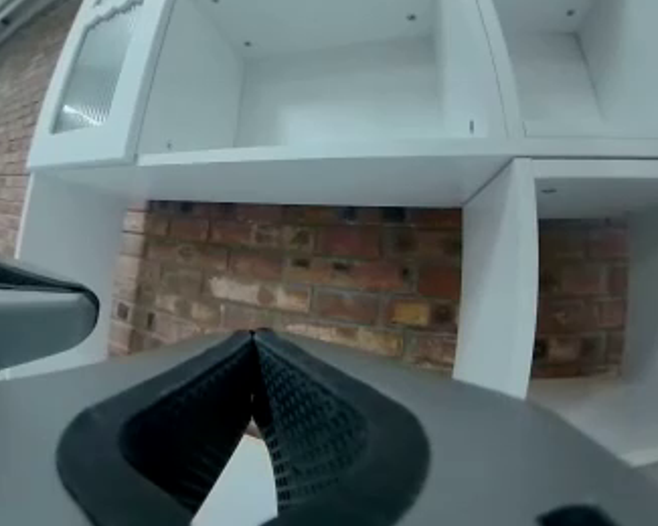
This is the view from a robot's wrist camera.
Seen from the camera, which is farther off, the spot at <167, 130> or the spot at <416, 308>?
Answer:
the spot at <416, 308>
farther from camera: the spot at <148, 126> than the spot at <407, 106>? Answer yes or no.
Answer:
no
How far apart are the spot at <167, 130> and the spot at <416, 308> in real space, point to point in cm?
Answer:
49.5 centimeters
At what distance from the camera does the spot at <146, 312> appear in cm?
Answer:
67.4 centimeters
depth from camera for the spot at <282, 219>
Give it in cm.
Answer:
59.8 centimeters
Determine the distance from the spot at <407, 106> to the spot at <385, 41>. Give it in cm.
Answer:
14.4 centimeters
Depth estimate for the spot at <385, 41>, please. Give it in cm.
Answer:
48.0 centimeters
